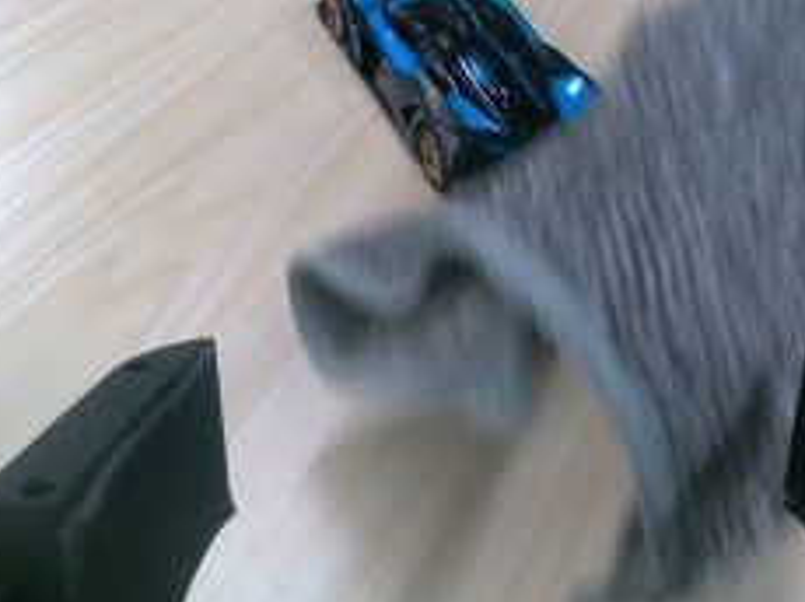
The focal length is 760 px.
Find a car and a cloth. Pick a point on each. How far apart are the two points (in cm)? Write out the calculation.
Car: pixel (467, 78), depth ≈ 25.7 cm
Cloth: pixel (698, 295), depth ≈ 13.6 cm
Difference across the image ≈ 8.7 cm
Depth difference = 25.7 - 13.6 = 12.1 cm
Total distance = √(difference across the image² + depth difference²) = √(8.7² + 12.1²) = 14.9 cm
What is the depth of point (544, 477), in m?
0.205
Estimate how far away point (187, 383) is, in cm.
8.4
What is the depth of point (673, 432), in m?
0.136
